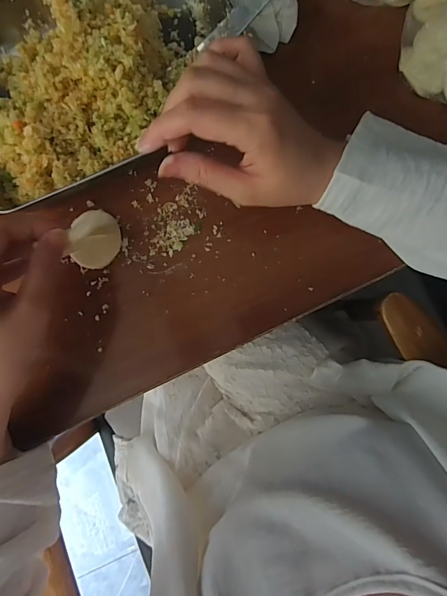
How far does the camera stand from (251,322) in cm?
31.7

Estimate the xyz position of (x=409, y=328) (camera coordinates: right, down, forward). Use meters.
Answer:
(0.221, 0.033, 0.459)

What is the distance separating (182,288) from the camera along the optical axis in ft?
1.05

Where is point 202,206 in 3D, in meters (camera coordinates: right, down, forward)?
(-0.018, -0.081, 0.324)

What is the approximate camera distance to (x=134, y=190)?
1.075ft

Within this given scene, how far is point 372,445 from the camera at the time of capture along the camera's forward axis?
0.33 meters

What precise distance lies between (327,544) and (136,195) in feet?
0.97

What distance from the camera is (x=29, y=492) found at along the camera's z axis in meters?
0.30

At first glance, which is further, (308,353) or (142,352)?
(308,353)

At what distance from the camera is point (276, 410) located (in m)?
0.48

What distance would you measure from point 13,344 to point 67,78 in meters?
0.22

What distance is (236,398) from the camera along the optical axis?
50.5 centimetres

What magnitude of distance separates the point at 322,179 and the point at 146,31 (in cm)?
21.2

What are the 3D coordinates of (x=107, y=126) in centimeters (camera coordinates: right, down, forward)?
(-9.7, -14.4, 29.8)

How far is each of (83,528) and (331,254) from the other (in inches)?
46.98

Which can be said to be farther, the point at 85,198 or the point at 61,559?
the point at 61,559

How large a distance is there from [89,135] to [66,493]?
3.760 feet

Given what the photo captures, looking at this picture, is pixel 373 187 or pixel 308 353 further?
pixel 308 353

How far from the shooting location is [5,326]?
23.8cm

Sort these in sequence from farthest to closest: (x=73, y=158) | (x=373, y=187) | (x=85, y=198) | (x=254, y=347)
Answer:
(x=254, y=347)
(x=85, y=198)
(x=73, y=158)
(x=373, y=187)

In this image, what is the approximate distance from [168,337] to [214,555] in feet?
0.56

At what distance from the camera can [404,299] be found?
0.46m

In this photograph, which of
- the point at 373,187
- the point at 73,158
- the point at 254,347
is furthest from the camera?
the point at 254,347
